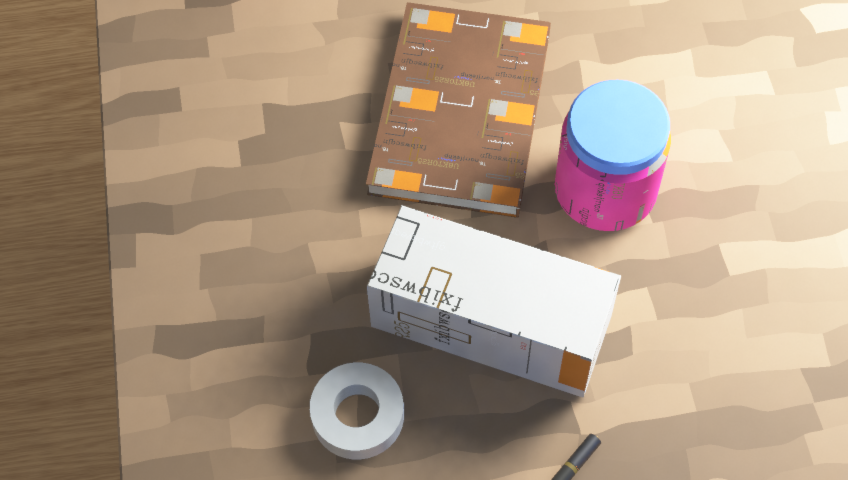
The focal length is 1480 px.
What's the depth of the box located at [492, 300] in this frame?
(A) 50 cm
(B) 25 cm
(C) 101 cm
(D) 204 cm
C
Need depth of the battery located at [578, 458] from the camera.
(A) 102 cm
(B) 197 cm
A
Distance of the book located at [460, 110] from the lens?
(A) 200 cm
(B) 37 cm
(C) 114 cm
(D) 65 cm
C
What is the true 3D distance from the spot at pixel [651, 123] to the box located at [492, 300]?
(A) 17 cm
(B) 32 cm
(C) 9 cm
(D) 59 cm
A
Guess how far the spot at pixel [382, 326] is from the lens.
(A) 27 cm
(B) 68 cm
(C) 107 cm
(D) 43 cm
C
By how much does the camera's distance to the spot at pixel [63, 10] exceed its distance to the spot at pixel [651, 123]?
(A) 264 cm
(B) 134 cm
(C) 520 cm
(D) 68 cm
B
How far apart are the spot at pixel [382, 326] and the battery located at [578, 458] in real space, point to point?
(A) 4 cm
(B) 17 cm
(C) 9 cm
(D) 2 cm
B
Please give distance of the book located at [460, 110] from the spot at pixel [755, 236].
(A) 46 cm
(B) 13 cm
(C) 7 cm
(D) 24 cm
D
